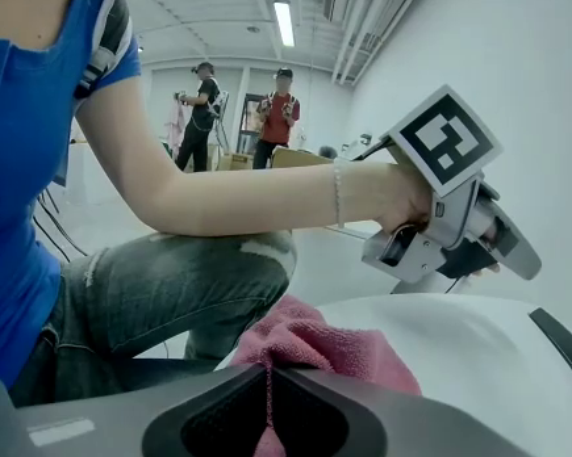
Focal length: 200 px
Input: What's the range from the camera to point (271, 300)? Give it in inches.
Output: 10.5in.
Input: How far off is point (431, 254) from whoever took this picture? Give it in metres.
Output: 0.162m.
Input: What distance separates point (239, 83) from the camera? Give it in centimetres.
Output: 403.0cm.
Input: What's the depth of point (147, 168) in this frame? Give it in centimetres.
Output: 20.4cm.
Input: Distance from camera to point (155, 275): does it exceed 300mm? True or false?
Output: False.
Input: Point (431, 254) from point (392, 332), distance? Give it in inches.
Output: 3.2in.
